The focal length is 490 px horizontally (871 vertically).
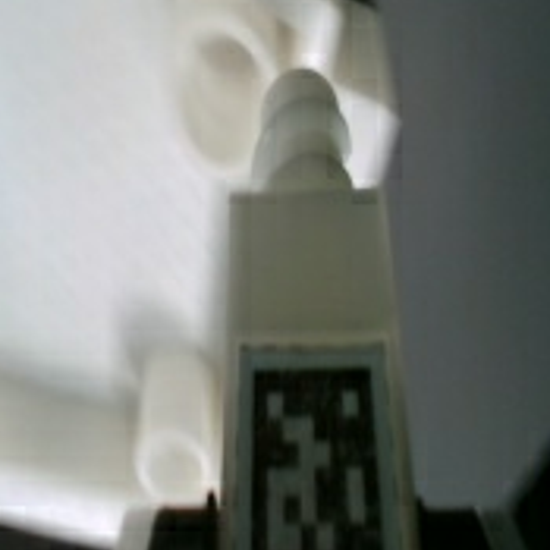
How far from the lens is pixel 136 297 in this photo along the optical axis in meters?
0.210

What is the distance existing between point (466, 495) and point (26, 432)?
23.3cm

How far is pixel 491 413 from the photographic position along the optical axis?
254 mm

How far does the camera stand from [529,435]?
26.3 cm

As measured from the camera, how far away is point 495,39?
0.166 meters

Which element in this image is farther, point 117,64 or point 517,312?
point 517,312

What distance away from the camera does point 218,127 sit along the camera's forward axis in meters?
0.169

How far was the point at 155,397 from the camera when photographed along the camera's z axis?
0.699 feet

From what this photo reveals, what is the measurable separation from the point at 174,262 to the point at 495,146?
12.6cm

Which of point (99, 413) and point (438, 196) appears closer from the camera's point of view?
point (438, 196)

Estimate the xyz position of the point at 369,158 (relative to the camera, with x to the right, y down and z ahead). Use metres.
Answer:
(0.029, -0.020, 0.151)

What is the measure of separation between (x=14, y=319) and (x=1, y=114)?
62 mm

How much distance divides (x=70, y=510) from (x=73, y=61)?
0.123 meters

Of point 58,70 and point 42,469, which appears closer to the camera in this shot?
point 58,70

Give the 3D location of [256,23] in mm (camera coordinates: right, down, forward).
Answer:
(-6, -41, 145)

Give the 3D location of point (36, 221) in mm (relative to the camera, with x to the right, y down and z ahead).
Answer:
(-91, -12, 192)

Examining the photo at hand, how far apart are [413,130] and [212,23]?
7.7cm

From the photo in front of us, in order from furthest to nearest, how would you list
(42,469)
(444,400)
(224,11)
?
1. (444,400)
2. (42,469)
3. (224,11)

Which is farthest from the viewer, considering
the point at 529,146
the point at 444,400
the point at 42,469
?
the point at 444,400

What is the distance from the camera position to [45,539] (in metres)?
0.301

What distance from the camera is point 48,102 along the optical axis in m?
0.170

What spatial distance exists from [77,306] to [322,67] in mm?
125

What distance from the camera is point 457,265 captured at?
21.0 centimetres
